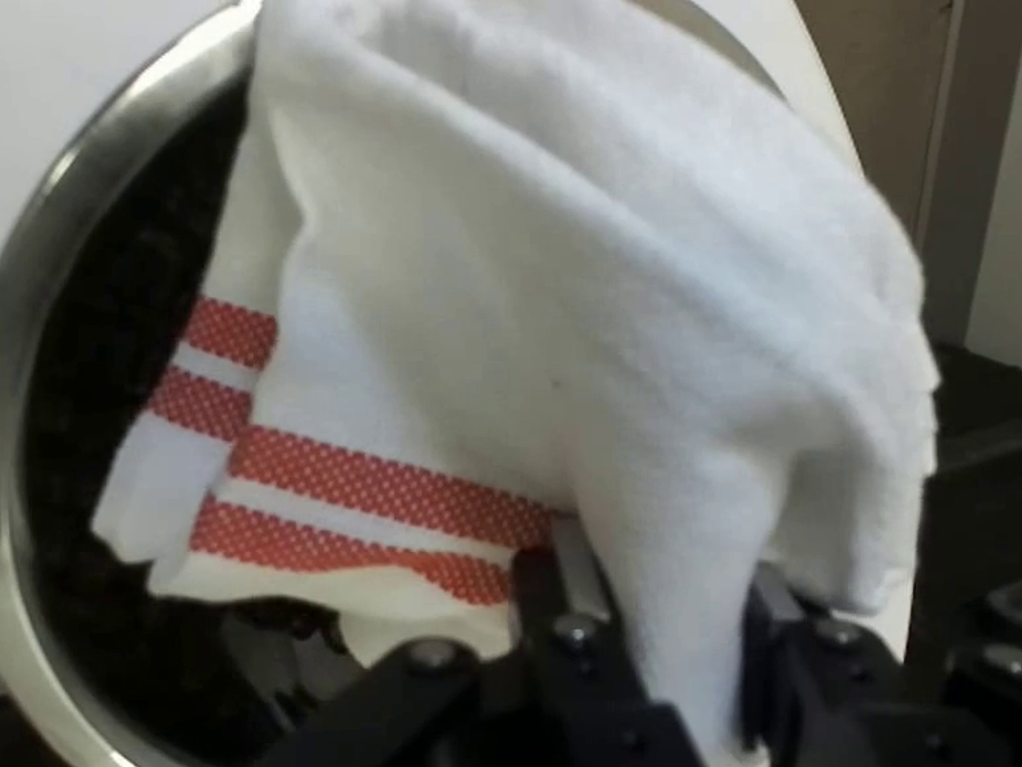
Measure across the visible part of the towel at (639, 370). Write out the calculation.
Real size ≈ 11.7 cm
Edges: (217, 245), (933, 458)
Size in pixels = √((933 − 217)² + (458 − 245)²) = 747 px
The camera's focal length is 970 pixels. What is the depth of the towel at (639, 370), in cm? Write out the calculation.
Distance = focal length × real size / size in pixels = 970 × 11.7 / 747 = 15.2 cm
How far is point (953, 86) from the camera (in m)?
1.111
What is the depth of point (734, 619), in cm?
14.1
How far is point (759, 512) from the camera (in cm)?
14.2
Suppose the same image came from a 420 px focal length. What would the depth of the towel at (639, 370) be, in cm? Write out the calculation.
Distance = focal length × real size / size in pixels = 420 × 11.7 / 747 = 6.6 cm
